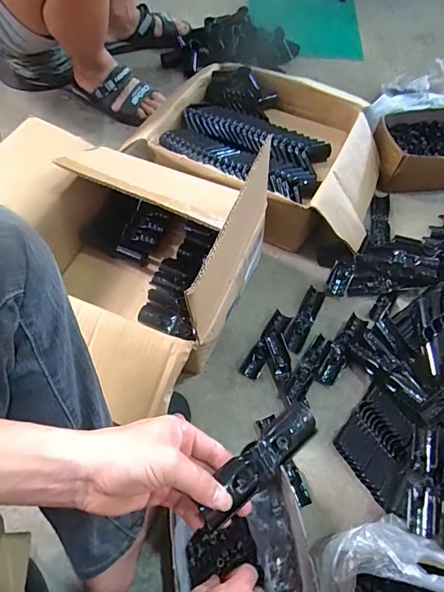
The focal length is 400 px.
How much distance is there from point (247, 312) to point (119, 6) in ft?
2.856

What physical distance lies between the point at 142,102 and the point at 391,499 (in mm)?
902

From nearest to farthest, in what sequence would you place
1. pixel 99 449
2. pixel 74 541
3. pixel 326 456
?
pixel 99 449
pixel 74 541
pixel 326 456

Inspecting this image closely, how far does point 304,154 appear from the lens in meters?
0.745

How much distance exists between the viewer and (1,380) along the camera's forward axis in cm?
34.2

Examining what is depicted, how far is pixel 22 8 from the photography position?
0.733 meters

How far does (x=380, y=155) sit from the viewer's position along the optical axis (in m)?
0.807

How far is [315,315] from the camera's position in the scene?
27.47 inches

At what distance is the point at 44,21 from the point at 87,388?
0.714m

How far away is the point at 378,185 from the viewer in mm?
825

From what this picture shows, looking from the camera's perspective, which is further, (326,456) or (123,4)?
(123,4)

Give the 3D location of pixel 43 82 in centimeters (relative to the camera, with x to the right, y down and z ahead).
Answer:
(-44.9, -53.9, 101.8)

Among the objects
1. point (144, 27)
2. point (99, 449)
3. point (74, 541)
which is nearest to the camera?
point (99, 449)

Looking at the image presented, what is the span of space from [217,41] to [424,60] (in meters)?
0.551

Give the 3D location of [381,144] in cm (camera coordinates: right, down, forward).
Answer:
(31.8, -30.2, 80.3)

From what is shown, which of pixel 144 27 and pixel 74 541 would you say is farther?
pixel 144 27

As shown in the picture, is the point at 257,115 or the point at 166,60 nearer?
the point at 257,115

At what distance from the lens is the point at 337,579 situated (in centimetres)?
45.6

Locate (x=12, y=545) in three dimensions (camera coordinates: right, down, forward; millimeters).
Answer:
(-237, 282, 456)

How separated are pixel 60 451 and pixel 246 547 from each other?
1.120 ft

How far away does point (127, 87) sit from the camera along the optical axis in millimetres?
901

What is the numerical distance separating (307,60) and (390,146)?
42.1 centimetres

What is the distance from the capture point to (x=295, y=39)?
1.046 meters
